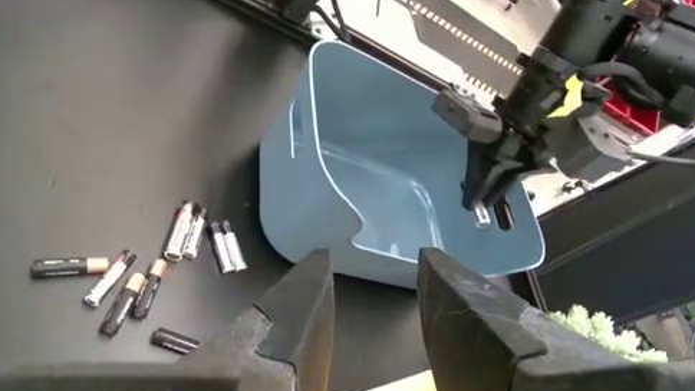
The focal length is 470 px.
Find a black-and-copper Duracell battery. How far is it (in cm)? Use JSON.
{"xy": [118, 311], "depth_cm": 30.2}
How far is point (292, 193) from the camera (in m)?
0.375
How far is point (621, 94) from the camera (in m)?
0.363
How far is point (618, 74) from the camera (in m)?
0.352
